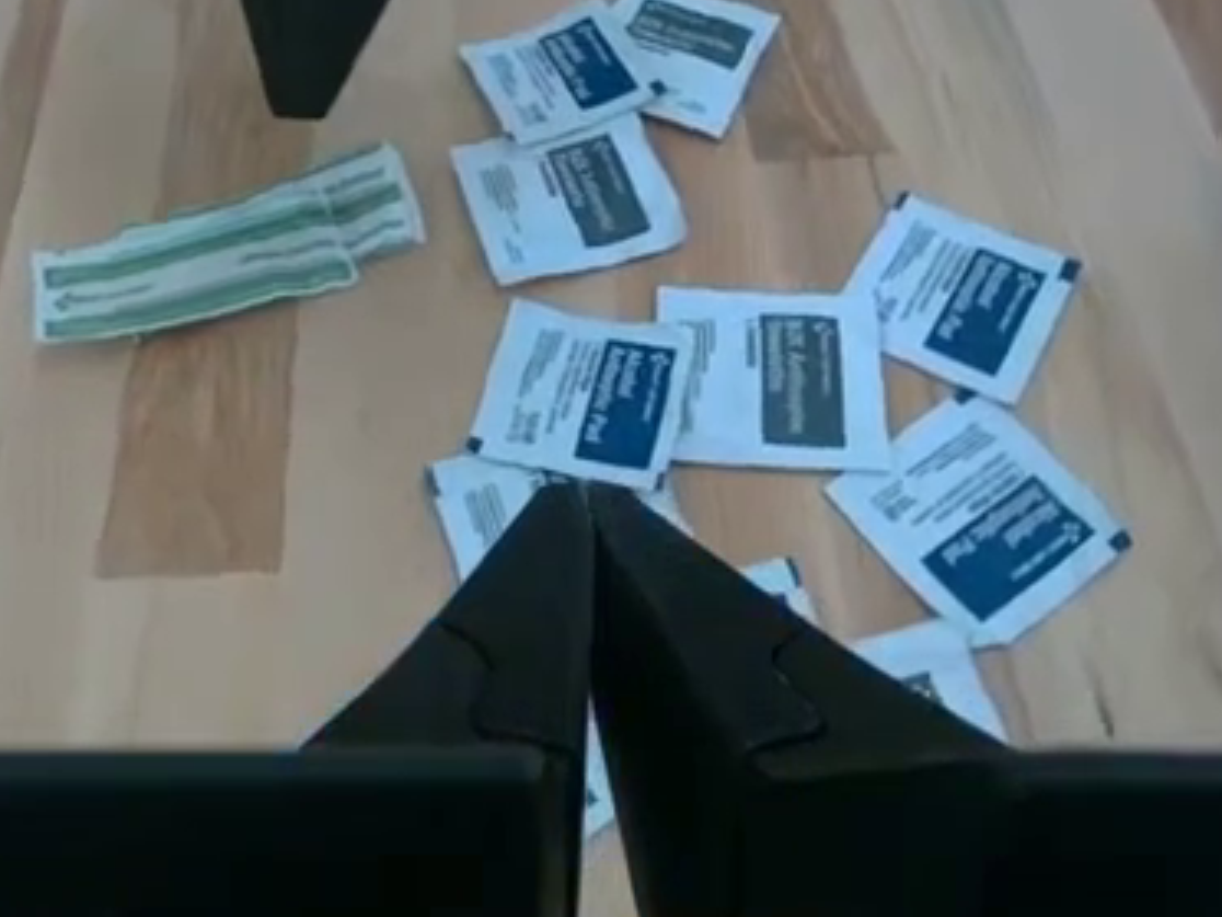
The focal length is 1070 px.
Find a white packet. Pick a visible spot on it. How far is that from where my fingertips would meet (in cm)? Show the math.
Where the fingertips would meet: pixel (587, 525), depth ≈ 10.9 cm
White packet: pixel (786, 373), depth ≈ 27.2 cm
Ahead = object depth − fingertip depth = 27.2 − 10.9 = 16.3 cm
Right of the fingertips ≈ 6.7 cm
Down from the fingertips ≈ -1.1 cm
Total distance = √(ahead² + right² + down²) = √(16.3² + 6.7² + (-1.1)²) = 17.7 cm
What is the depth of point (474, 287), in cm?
29.4
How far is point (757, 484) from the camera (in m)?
0.258
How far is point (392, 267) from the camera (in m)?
0.299
